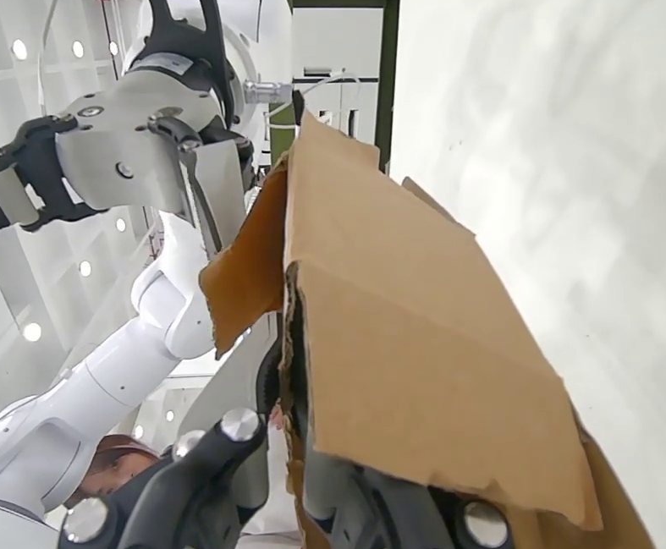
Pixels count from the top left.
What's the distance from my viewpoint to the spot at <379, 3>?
94.6 cm
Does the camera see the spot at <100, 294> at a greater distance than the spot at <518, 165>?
Yep
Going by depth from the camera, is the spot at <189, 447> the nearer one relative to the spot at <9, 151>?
Yep
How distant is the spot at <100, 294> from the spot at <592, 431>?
667.2 cm
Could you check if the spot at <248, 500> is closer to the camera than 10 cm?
Yep
